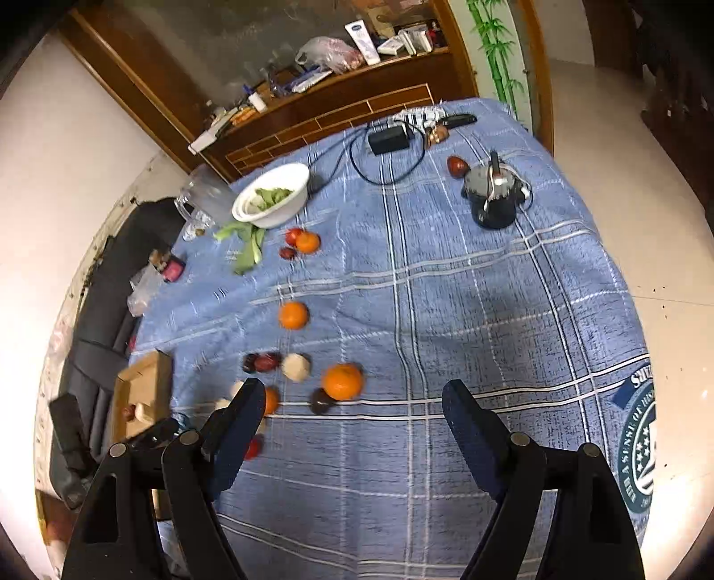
Question: What's the actual width across the orange at (343, 381)? Report lengths in millimeters.
Answer: Around 38 millimeters.

Question: Which sits closer to the camera, the white bowl or the orange at (343, 381), in this frame?
Answer: The orange.

Question: Find the real distance, not the image one, between the orange at (343, 381) and the white bowl at (291, 176). Report lengths in millimeters.
Answer: Around 381 millimeters.

